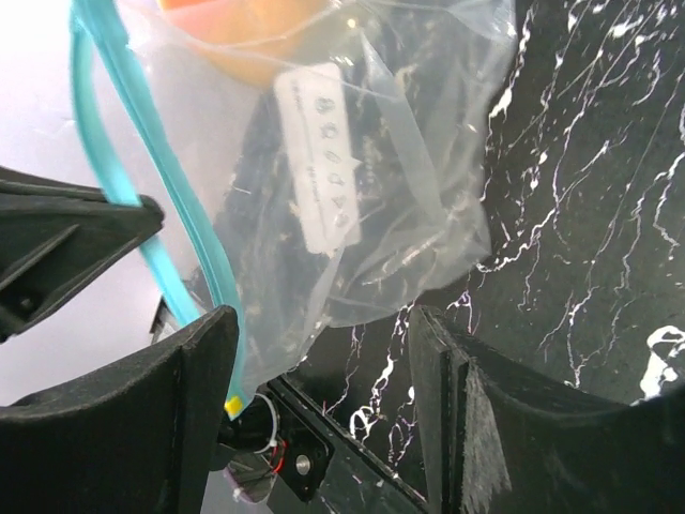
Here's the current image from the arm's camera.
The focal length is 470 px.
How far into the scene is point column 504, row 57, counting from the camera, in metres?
That's 0.417 m.
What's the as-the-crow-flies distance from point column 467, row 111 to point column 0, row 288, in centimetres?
Around 38.1 cm, point to point.
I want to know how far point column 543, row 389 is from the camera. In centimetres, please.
7.9 cm.
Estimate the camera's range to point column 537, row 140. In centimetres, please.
I'd say 38.3 cm.
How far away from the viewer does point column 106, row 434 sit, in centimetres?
Close to 6.3 cm.
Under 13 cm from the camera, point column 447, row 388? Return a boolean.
true
